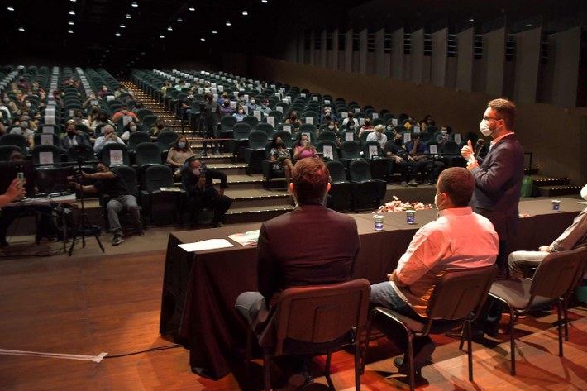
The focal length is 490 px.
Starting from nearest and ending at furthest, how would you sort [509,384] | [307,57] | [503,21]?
[509,384] < [503,21] < [307,57]

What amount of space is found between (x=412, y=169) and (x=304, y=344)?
8.28 metres

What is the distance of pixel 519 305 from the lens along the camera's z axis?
3.03m

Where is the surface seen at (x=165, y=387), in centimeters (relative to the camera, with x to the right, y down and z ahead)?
(-73, 110, 283)

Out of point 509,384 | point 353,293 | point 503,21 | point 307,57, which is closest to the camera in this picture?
point 353,293

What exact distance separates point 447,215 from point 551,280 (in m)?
0.88

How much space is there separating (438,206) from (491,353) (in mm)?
1247

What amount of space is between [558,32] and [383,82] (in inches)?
252

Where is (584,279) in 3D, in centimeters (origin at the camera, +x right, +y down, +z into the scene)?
(209, 60, 351)

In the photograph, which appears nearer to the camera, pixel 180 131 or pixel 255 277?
pixel 255 277

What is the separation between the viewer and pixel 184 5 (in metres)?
20.8

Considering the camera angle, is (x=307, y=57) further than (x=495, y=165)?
Yes

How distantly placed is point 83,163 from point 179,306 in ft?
13.1

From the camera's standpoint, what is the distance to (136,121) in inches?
417

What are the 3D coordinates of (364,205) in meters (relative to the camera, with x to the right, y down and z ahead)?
(1.27, 0.18, 8.85)

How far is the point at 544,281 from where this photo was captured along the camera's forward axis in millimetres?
2900

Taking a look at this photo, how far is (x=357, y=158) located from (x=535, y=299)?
22.8 ft

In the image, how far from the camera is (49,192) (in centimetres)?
607

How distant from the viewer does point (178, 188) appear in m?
7.75

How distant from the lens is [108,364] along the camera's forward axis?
3.10 m

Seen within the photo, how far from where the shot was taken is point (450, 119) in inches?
563

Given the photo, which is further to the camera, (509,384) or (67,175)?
(67,175)

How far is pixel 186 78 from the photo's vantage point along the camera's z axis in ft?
67.8
